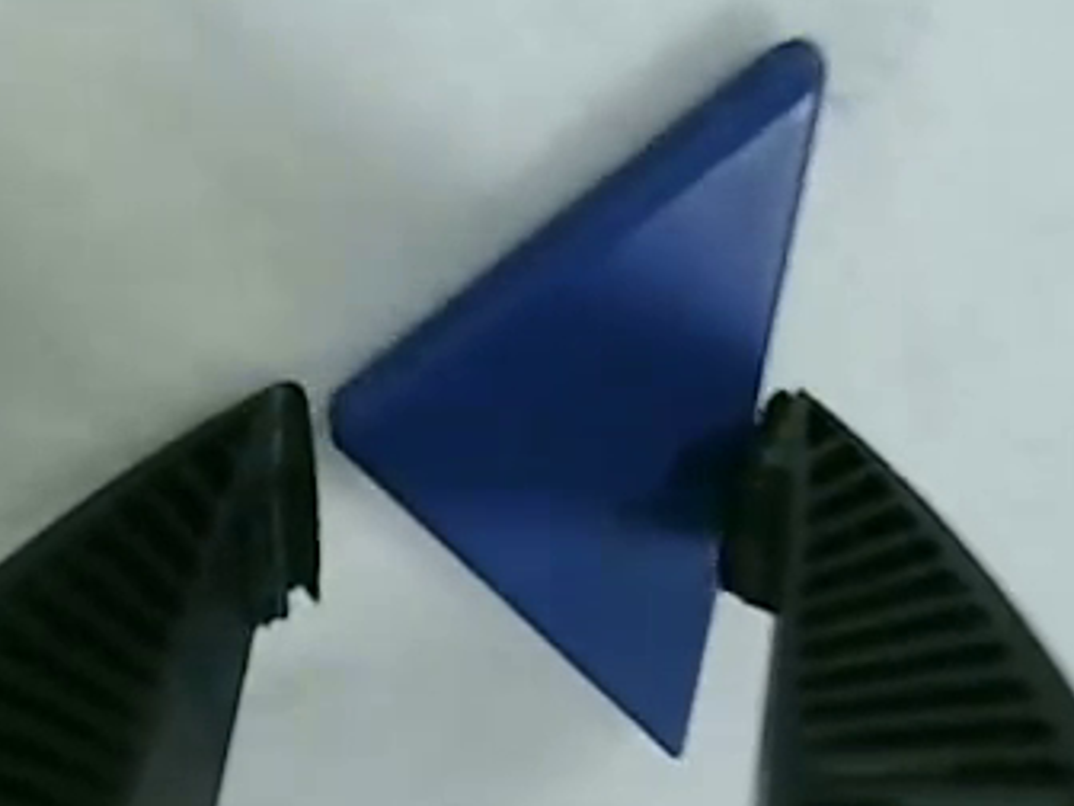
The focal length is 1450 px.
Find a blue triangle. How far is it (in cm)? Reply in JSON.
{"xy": [557, 426], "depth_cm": 14.3}
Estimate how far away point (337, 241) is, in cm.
13.8
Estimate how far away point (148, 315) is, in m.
0.14
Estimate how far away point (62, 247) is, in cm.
13.6
